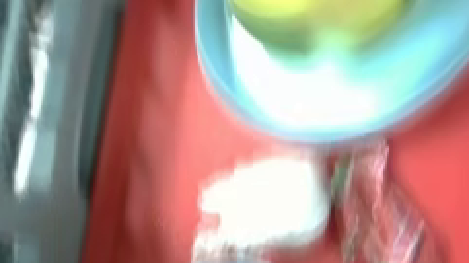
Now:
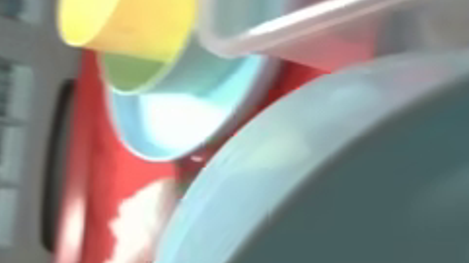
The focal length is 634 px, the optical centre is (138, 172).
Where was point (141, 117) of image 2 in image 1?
[235, 76]
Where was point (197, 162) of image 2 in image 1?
[325, 146]
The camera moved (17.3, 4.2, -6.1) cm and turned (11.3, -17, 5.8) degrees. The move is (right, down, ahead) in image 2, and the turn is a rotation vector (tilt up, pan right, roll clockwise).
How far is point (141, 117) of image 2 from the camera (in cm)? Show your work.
In image 1: (235, 76)
Lens distortion: small
Corrected for the turn = (235, 76) rotated by (-11.3, 17, -5.8) degrees = (436, 179)
Shift in x = 436 − 141 = 295 px
Pixels from centre = 436 − 138 = 298 px
Depth = (focal length × move right − pixels from centre × move ahead) / shift = (634 × 17.3 − 298 × (-6.1)) / 295 = (10968.2 − (-1817.8)) / 295 = 12786 / 295 = 43.3 cm
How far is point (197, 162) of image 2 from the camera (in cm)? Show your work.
In image 1: (325, 146)
Lens distortion: small
Corrected for the turn = (325, 146) rotated by (-11.3, 17, -5.8) degrees = (562, 246)
Shift in x = 562 − 197 = 365 px
Pixels from centre = 562 − 138 = 424 px
Depth = (focal length × move right − pixels from centre × move ahead) / shift = (634 × 17.3 − 424 × (-6.1)) / 365 = (10968.2 − (-2586.4)) / 365 = 13554.6 / 365 = 37.1 cm
